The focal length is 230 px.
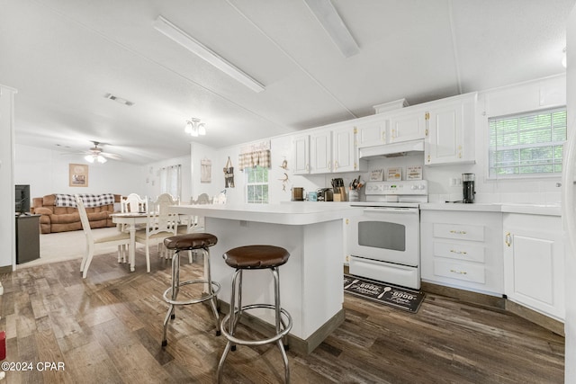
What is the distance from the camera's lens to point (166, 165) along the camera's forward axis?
776 centimetres

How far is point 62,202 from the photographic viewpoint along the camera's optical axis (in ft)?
21.5

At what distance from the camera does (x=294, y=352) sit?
1.49 meters

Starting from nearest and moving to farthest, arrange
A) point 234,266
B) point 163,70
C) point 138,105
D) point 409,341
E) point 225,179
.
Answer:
point 234,266, point 409,341, point 163,70, point 138,105, point 225,179

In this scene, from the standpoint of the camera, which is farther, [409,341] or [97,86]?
[97,86]

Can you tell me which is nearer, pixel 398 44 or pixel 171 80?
pixel 398 44

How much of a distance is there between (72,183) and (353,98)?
9.15 meters

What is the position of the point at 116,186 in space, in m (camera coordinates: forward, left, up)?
(8.34, 6.35, 0.20)

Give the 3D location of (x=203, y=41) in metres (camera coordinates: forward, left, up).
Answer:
(2.02, 0.75, 1.34)

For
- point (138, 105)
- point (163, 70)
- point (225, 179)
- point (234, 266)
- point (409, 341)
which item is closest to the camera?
point (234, 266)

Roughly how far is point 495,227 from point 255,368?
2.41 metres

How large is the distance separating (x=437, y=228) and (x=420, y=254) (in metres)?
0.34

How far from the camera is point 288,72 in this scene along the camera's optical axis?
97.3 inches

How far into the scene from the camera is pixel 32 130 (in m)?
5.11

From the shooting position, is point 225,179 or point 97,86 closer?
point 97,86

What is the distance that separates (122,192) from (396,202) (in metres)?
9.52

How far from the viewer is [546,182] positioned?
7.63 ft

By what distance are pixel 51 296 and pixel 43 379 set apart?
1.45 meters

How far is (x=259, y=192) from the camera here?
5.11 meters

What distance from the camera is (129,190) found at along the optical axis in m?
8.70

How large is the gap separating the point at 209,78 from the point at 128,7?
3.31 ft

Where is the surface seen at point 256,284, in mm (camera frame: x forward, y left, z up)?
(1754, 249, -721)

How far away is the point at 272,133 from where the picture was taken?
4.52m
